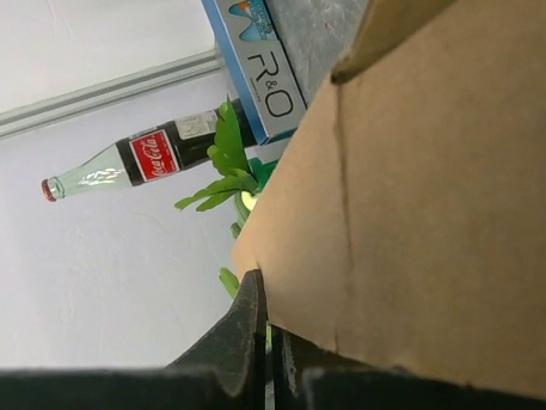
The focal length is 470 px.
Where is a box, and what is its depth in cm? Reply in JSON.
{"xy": [256, 59], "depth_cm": 42.7}
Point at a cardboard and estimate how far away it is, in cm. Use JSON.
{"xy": [454, 222], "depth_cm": 5.9}
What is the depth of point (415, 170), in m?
0.065
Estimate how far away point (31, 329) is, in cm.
70.8
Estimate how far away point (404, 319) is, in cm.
6.9
